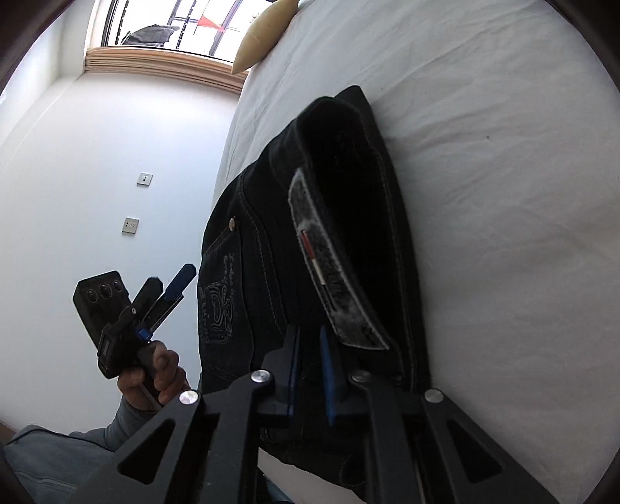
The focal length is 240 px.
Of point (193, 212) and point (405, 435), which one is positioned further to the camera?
point (193, 212)

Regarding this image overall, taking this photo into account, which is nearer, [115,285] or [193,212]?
[115,285]

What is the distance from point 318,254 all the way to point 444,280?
5.2 centimetres

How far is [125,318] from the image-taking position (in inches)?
7.69

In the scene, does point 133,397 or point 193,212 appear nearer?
point 133,397

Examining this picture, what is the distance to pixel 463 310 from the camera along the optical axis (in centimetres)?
7.4

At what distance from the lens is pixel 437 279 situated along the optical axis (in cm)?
8.6

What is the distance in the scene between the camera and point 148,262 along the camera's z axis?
1.069 m

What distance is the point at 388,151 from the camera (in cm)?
11.3

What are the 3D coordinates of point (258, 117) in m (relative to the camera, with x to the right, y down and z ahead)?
(-0.102, -0.305, 0.406)

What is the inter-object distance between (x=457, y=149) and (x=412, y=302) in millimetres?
69

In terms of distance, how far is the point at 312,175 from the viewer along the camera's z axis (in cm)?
8.9

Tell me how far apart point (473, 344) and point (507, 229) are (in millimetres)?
43

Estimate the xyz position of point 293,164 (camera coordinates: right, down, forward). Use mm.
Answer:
(-7, -45, 97)

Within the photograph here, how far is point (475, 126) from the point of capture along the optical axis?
0.070 meters

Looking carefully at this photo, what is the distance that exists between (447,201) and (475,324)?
50 mm

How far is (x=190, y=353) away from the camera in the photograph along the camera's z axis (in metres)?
1.059

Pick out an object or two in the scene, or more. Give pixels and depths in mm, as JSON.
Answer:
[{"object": "jeans", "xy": [348, 232], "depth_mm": 110}, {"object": "grey label", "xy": [333, 271], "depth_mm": 93}]
